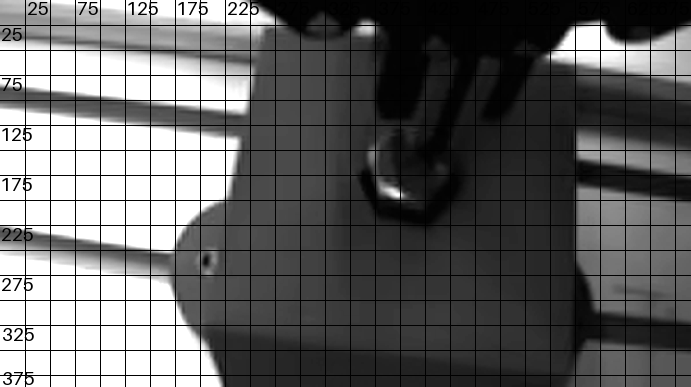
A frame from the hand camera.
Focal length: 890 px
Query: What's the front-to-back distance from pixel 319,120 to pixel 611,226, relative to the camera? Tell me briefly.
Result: By about 7.1 cm.
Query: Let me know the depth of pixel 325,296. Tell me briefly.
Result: 17.6 cm, roughly.
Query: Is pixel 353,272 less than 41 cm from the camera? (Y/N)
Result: Y
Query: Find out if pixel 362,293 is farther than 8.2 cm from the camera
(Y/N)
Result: Y
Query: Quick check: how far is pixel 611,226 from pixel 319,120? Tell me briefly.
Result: 11.5 cm or so.
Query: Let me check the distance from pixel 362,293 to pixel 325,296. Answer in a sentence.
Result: It's about 0.7 cm.
